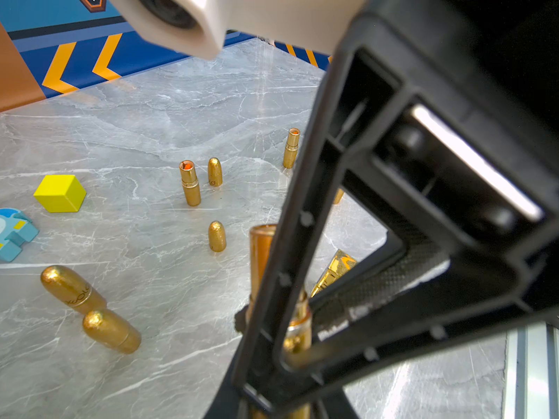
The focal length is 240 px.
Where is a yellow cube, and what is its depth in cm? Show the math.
Position in the image: (61, 192)
Opposite edges: (59, 175), (59, 212)
Size in the image = 212 - 175 = 37 px
Real size: about 4.0 cm
Depth = focal length * real size / size in the image = 240 * 4.0 / 37 = 25.9 cm
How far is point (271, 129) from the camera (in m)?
0.430
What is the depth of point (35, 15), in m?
0.365
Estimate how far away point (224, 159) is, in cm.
36.7
